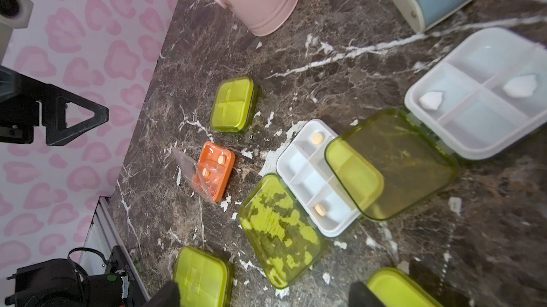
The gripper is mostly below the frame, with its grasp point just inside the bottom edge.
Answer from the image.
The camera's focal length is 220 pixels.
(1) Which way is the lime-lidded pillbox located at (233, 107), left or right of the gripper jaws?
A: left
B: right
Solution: A
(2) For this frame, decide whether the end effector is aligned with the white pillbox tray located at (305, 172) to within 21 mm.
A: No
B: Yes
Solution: A
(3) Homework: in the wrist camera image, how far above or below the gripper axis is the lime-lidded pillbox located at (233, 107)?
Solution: 20 mm up
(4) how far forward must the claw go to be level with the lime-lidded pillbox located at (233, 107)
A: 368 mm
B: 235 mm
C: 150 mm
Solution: B
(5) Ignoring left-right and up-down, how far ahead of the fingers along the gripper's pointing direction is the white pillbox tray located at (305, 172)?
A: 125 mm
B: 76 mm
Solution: A
